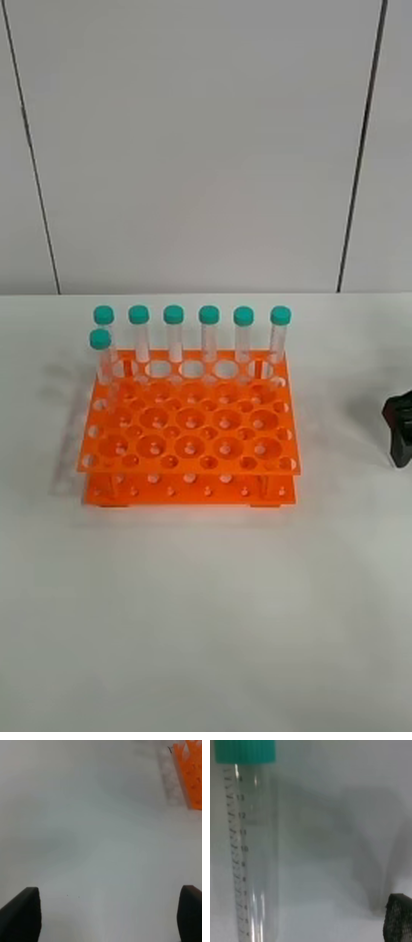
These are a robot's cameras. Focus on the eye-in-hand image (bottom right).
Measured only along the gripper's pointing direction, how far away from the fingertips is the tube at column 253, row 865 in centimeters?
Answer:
about 1.2 centimetres
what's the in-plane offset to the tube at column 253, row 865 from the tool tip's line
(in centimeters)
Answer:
left by 1.0 centimetres / up by 1.6 centimetres
